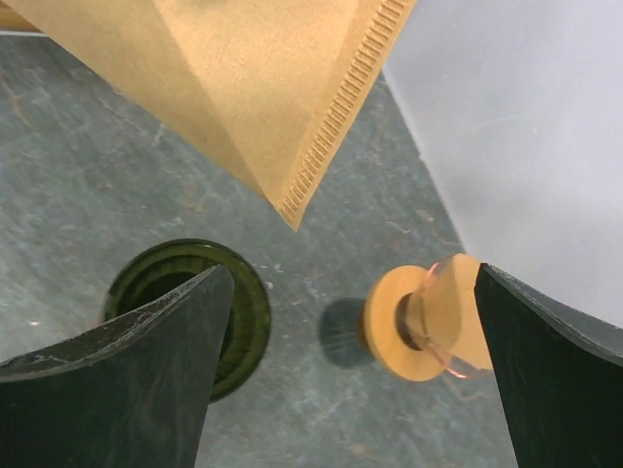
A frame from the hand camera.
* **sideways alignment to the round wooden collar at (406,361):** Right by 51 mm.
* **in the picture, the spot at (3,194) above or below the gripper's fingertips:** Above.
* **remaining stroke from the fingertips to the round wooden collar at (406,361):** 92 mm.
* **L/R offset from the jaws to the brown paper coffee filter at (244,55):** Left by 25 mm.
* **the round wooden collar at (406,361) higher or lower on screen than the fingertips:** Lower.
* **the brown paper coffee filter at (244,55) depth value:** 104 mm.
